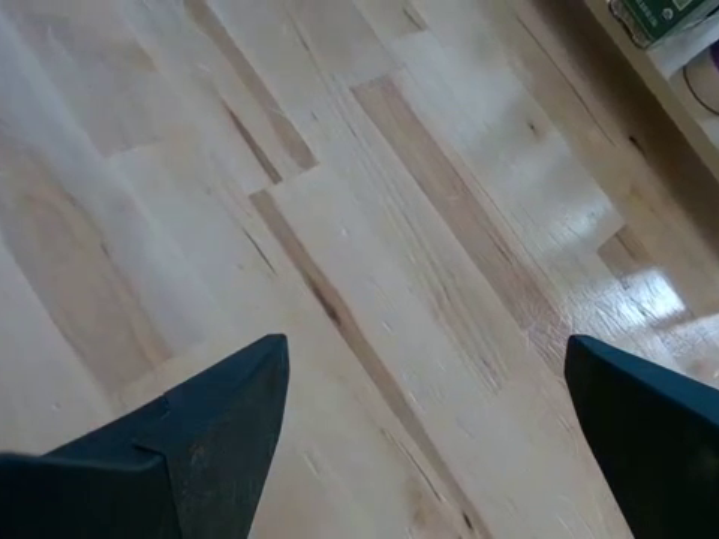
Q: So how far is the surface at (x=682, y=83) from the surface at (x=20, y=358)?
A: 0.413m
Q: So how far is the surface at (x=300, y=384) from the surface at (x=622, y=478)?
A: 0.142m
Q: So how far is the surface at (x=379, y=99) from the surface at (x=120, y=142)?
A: 0.138m
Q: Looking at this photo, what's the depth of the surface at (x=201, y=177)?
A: 0.222m
